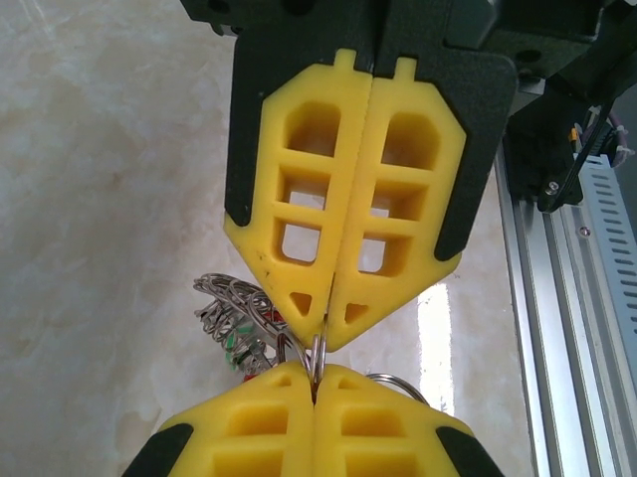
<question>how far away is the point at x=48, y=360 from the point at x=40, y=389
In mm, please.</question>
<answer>About 19 millimeters, straight-line.</answer>
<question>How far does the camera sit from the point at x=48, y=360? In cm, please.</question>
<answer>It's about 27.7 centimeters away.</answer>
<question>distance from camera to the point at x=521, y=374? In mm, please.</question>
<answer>Close to 304 millimeters.</answer>
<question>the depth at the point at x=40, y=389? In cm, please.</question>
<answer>The point at x=40, y=389 sits about 26.8 centimeters away.</answer>
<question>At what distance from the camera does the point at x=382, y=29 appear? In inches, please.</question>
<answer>Close to 2.7 inches.</answer>
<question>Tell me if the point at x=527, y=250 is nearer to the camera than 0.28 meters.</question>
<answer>no</answer>
